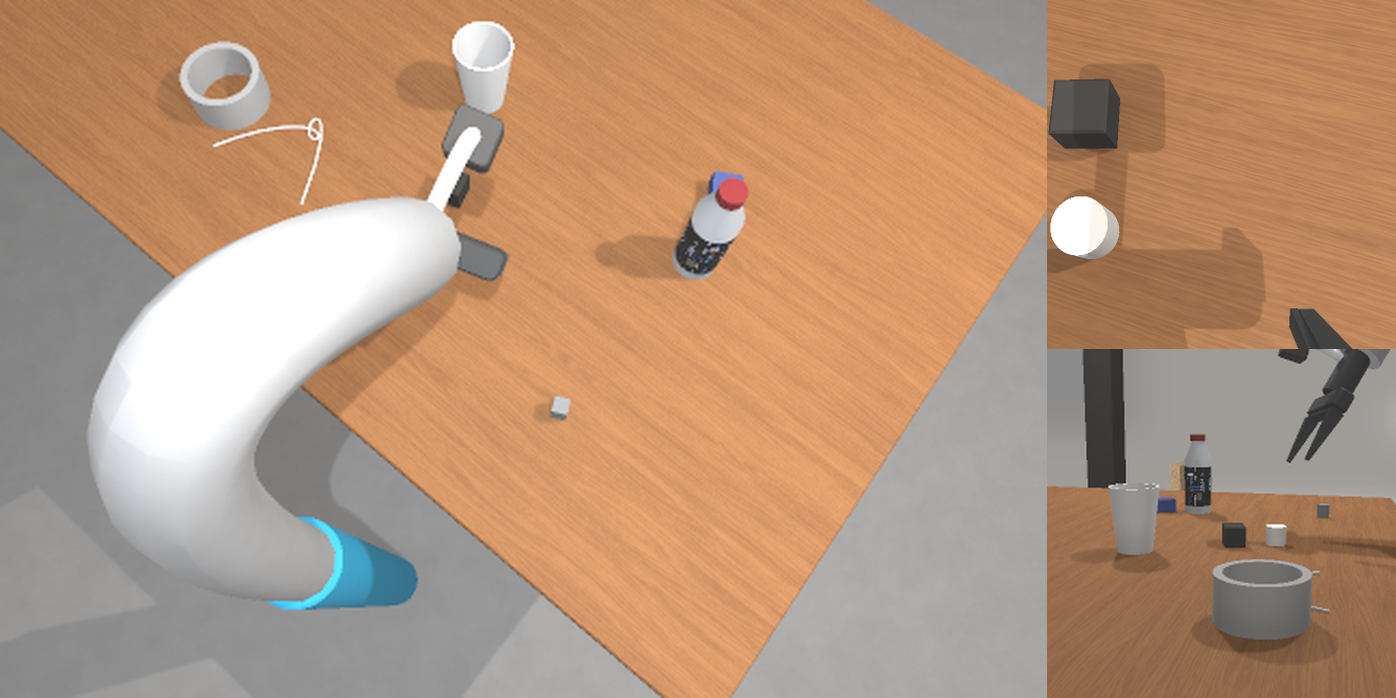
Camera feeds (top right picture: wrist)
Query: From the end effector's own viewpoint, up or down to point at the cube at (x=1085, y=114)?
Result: up
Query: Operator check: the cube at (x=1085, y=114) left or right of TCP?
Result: left
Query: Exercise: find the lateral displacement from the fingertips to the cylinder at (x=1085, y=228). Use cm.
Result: 3.2 centimeters to the left
